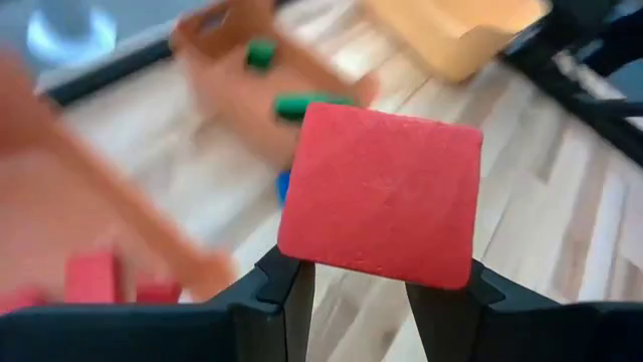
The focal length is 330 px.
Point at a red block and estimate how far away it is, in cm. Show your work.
Location: (380, 191)
Edges: (290, 179), (475, 211)
Apparent span = sqrt((475 - 290)^2 + (211 - 179)^2) = 188 px
Real span: about 4.0 cm
Depth = focal length * real span / apparent span = 330 * 4.0 / 188 = 7.0 cm
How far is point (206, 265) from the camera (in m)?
0.230
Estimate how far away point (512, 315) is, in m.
0.051
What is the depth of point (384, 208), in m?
0.068
